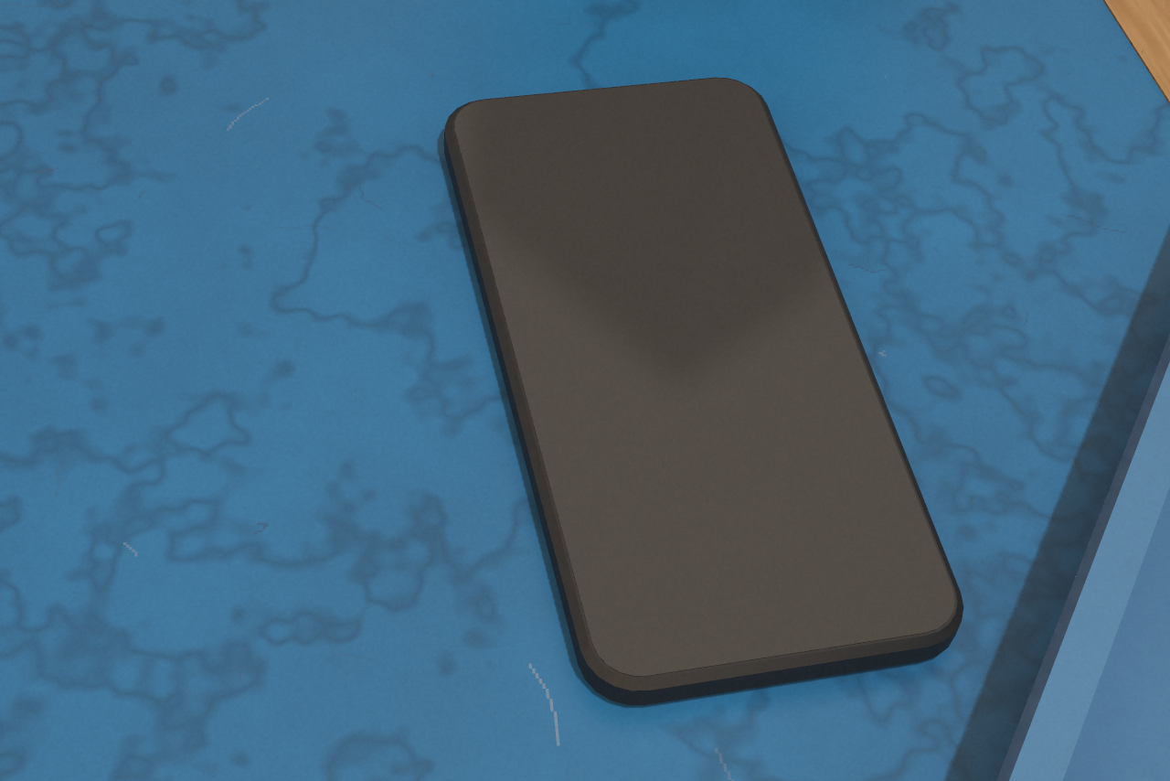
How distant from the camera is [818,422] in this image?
1.340ft

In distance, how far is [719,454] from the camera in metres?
0.401

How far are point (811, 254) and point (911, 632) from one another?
0.091 metres

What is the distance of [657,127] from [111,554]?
15.1 centimetres

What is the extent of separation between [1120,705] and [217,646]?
0.162 m

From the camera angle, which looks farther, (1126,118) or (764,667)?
(1126,118)

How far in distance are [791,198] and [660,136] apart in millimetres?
32

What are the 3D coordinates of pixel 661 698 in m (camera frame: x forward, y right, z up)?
(0.373, 0.013, -0.054)

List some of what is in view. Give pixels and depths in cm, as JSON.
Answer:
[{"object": "phone", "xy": [692, 395], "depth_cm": 41.0}]

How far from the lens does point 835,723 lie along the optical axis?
37.7 cm

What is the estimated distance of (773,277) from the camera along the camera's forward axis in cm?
43.1

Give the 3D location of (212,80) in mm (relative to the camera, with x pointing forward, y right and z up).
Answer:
(463, -82, 68)

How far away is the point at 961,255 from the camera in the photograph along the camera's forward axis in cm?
45.1

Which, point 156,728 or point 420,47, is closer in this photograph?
point 156,728

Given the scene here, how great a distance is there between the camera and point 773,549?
1.276 feet

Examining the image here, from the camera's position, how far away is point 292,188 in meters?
0.445

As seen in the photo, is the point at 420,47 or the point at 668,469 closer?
the point at 668,469

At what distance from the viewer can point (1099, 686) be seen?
0.382 metres
